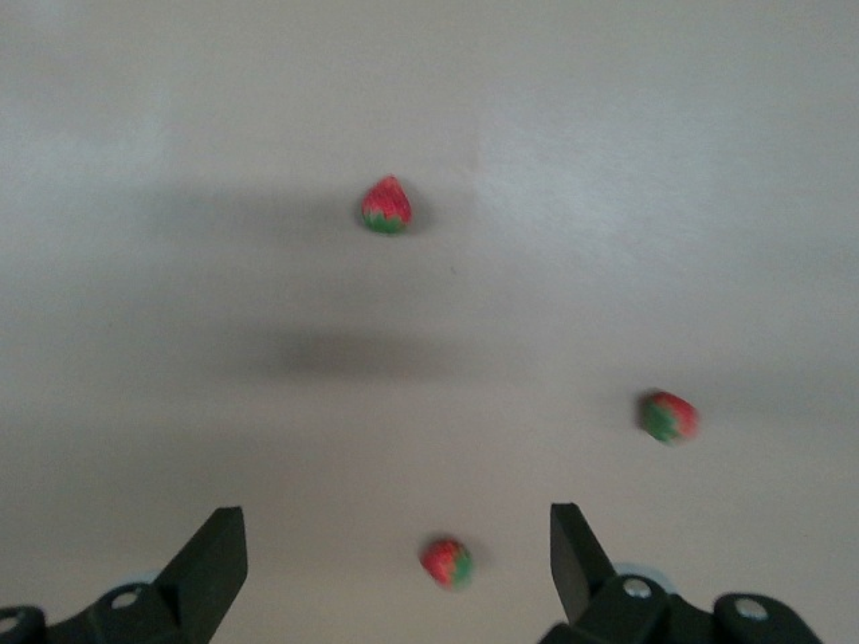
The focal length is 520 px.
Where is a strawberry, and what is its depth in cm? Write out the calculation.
Position in the image: (385, 208)
Edge pixels: (374, 187), (396, 231)
Span in the image = sqrt((396 - 374)^2 + (231 - 187)^2) = 49 px
Real span ≈ 3.1 cm
Distance from the camera = focal length * real span / span in the image = 520 * 3.1 / 49 = 32.9 cm
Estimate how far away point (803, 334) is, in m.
0.346
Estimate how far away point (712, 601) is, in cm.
39.3
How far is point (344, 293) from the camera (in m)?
0.353
